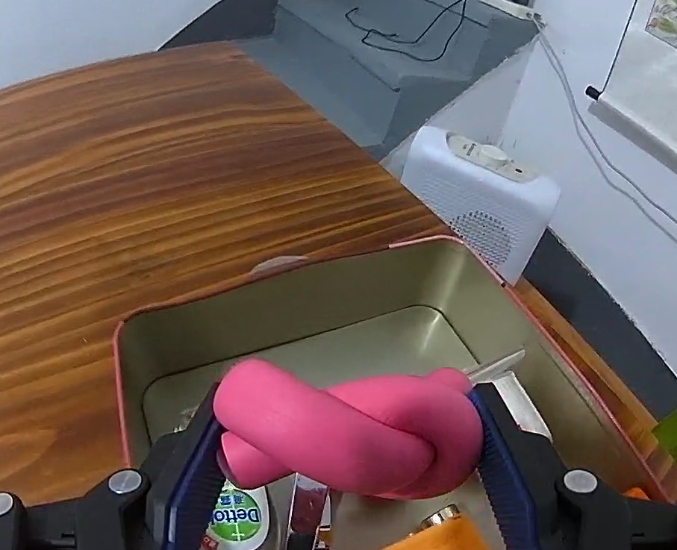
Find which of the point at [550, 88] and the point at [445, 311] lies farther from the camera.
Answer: point at [550, 88]
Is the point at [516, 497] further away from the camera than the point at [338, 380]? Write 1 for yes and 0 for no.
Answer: 0
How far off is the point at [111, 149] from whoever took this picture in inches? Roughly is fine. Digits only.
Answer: 14
